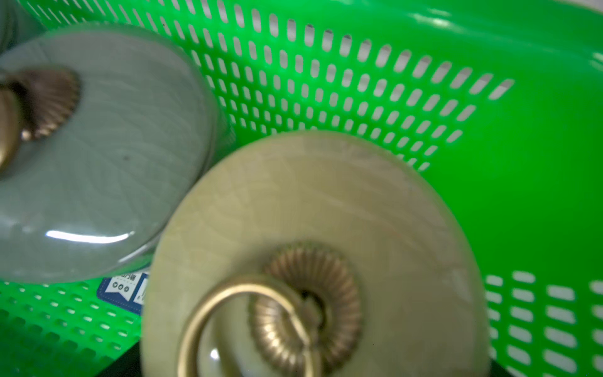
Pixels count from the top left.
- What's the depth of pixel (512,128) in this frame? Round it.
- 3 inches
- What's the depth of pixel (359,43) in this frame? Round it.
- 3 inches
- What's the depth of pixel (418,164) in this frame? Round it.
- 5 inches
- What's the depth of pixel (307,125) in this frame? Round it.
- 5 inches
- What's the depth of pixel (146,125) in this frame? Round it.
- 2 inches
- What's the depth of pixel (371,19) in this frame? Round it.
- 3 inches
